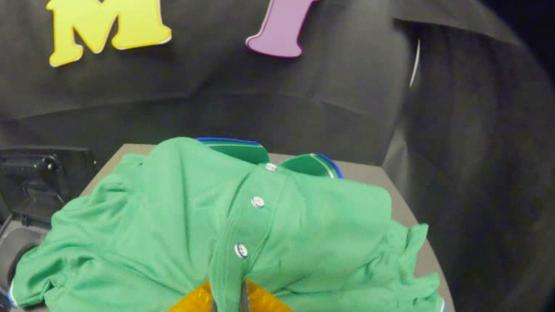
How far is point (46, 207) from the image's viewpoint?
29.9 centimetres

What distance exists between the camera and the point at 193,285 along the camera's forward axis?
111 mm

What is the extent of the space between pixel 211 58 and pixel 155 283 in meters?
0.57

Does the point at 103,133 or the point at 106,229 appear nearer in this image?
the point at 106,229

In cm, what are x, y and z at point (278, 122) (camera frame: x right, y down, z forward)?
(0.6, -10.8, 64.9)

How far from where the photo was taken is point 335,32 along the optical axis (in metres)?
0.51

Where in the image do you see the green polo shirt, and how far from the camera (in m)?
[168, 250], 0.124 m

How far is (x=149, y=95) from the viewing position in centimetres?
54.4

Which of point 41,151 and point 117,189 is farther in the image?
point 41,151

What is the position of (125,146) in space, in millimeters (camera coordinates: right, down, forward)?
(-205, -23, 274)

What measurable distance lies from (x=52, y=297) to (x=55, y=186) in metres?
0.33

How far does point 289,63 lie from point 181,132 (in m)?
0.37

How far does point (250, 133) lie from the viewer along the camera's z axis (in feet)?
2.18

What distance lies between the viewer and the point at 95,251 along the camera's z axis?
0.372ft

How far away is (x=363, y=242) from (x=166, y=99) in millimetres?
600

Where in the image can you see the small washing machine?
(11, 256)

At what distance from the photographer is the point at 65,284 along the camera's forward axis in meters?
0.08

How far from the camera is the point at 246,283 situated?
4.52 inches

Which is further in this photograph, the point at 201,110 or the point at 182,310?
the point at 201,110
